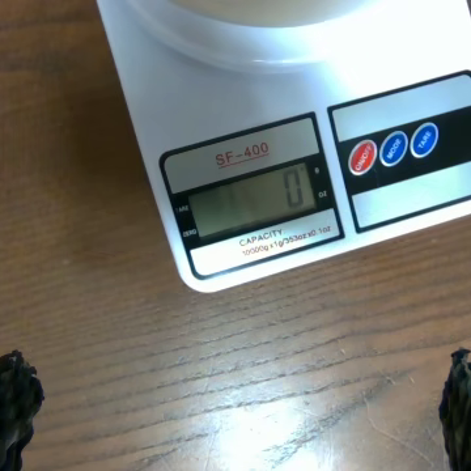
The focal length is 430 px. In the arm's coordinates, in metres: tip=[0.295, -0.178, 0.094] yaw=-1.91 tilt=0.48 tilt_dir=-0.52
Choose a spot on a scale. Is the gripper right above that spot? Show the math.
Scale: at (314, 124)
Where the gripper would land: (221, 312)
Offset right in the image ≈ 0.037 m
Offset up in the image ≈ 0.082 m
Image right, in the arm's axes = (cos(yaw), sin(yaw)) = (cos(-1.91), sin(-1.91)) = (-0.333, -0.943)
Image up, in the arm's axes = (-sin(yaw), cos(yaw)) = (0.943, -0.333)
Move = offset right × image right + offset up × image up = 0.037 × (-0.333, -0.943) + 0.082 × (0.943, -0.333) = (0.065, -0.062) m
Goal = tip + move = (0.295, -0.178) + (0.065, -0.062) = (0.360, -0.240) m
Distance to move = √(0.065² + (-0.062)²) = 0.090 m
Lined up (within 0.02 m)? 0.090 ≥ 0.02, so no
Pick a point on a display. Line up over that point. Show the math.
Display: at (247, 203)
Where the gripper would land: (221, 312)
Offset right in the image ≈ 0.009 m
Offset up in the image ≈ 0.049 m
Image right, in the arm's axes = (cos(yaw), sin(yaw)) = (cos(-1.91), sin(-1.91)) = (-0.333, -0.943)
Image up, in the arm's axes = (-sin(yaw), cos(yaw)) = (0.943, -0.333)
Move = offset right × image right + offset up × image up = 0.009 × (-0.333, -0.943) + 0.049 × (0.943, -0.333) = (0.043, -0.025) m
Goal = tip + move = (0.295, -0.178) + (0.043, -0.025) = (0.338, -0.203) m
Distance to move = √(0.043² + (-0.025)²) = 0.050 m
Already lined up (within 0.02 m)? 0.050 ≥ 0.02, so no
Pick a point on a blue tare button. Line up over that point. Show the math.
Blue tare button: at (393, 149)
Where the gripper would land: (221, 312)
Offset right in the image ≈ 0.073 m
Offset up in the image ≈ 0.073 m
Image right, in the arm's axes = (cos(yaw), sin(yaw)) = (cos(-1.91), sin(-1.91)) = (-0.333, -0.943)
Image up, in the arm's axes = (-sin(yaw), cos(yaw)) = (0.943, -0.333)
Move = offset right × image right + offset up × image up = 0.073 × (-0.333, -0.943) + 0.073 × (0.943, -0.333) = (0.045, -0.093) m
Goal = tip + move = (0.295, -0.178) + (0.045, -0.093) = (0.340, -0.271) m
Distance to move = √(0.045² + (-0.093)²) = 0.103 m
Already lined up (within 0.02 m)? 0.103 ≥ 0.02, so no
